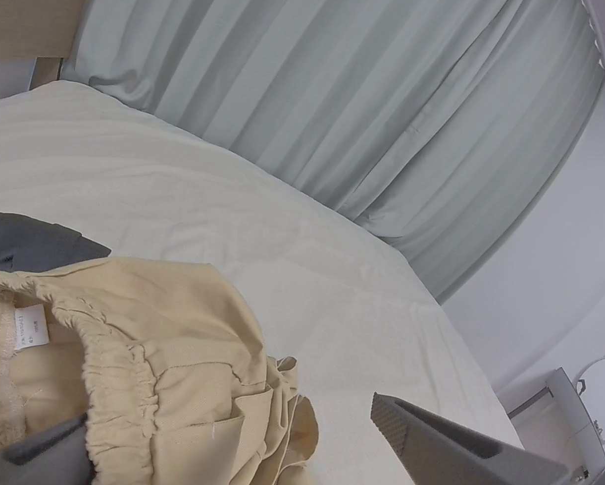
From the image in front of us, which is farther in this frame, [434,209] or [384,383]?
[434,209]

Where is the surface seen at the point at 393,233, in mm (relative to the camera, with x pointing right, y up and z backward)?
(536, 56, -1509)

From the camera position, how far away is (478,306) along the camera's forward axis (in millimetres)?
1792

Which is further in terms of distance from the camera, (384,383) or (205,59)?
(205,59)

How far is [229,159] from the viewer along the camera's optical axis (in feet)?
2.942

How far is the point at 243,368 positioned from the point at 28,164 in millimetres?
432

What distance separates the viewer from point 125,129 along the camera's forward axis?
55.7 cm

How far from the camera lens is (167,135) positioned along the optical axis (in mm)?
718

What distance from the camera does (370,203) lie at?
4.451 feet

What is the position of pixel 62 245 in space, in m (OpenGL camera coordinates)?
(-0.212, 0.003, -0.167)

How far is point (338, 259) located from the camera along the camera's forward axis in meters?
0.756

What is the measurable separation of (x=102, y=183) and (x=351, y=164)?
1.130 metres

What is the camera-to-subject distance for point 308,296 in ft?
1.553

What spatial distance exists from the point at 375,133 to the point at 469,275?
144.5cm

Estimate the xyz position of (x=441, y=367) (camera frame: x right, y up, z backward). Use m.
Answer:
(0.405, -0.332, -0.643)

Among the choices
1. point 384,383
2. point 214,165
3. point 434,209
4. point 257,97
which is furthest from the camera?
point 434,209

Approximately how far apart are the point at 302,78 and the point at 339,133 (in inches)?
11.46

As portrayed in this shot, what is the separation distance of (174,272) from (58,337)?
10.7cm

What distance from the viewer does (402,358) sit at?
528 mm

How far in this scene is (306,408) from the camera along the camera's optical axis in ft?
0.638

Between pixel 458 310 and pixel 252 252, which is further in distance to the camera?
pixel 458 310

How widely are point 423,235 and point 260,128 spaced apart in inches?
47.20

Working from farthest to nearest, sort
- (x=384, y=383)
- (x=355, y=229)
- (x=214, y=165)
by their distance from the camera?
(x=355, y=229) → (x=214, y=165) → (x=384, y=383)
